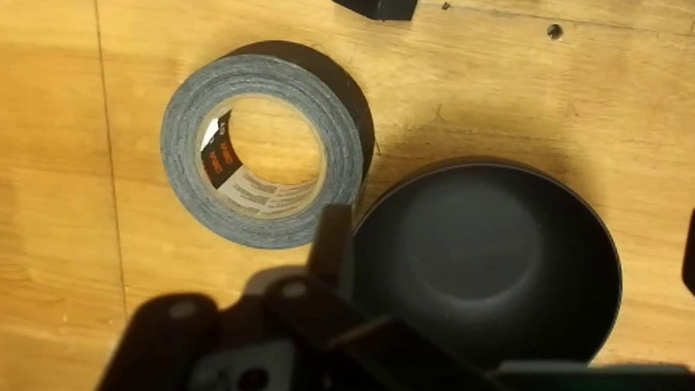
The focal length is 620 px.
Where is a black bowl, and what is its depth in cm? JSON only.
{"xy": [484, 257], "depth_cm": 43.5}
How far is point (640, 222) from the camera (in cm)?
42.3
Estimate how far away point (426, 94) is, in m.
0.409
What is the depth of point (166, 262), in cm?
47.6
